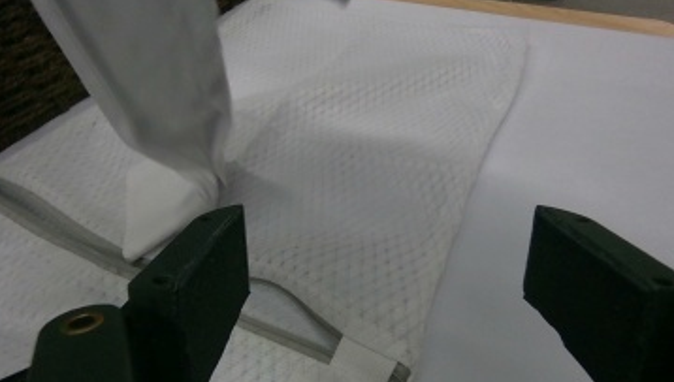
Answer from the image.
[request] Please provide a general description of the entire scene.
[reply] A white mesh item with a grey zip lies on a pale surface, and a piece of smooth white material hangs down over it on the left. Two dark gripper fingers are visible on either side in the foreground. A strip of wood-coloured edging can be seen at the top right, and a dark textured area is visible at the top left.
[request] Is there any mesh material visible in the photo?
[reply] Yes, there is.
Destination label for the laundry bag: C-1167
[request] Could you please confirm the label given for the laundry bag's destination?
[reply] The destination label for the laundry bag is C-1167.
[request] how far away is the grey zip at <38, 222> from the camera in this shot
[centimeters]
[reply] about 23.2 centimeters
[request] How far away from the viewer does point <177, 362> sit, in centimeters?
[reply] about 6.8 centimeters
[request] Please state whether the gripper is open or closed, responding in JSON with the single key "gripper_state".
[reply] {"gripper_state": "open"}
